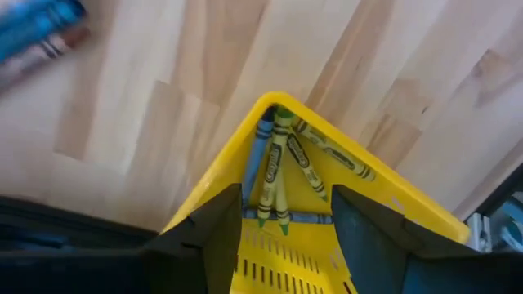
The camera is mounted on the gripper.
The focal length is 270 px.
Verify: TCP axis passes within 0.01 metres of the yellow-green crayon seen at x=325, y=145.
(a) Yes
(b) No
b

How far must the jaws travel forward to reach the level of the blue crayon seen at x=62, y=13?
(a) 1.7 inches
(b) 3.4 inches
a

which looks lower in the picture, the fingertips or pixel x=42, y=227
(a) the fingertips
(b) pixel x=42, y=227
b

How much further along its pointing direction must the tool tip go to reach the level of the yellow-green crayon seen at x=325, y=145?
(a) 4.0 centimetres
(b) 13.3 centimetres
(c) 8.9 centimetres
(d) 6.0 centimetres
d

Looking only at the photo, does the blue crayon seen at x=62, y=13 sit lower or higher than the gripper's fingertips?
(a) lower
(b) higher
b

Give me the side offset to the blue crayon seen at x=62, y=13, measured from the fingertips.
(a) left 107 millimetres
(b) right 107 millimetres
a

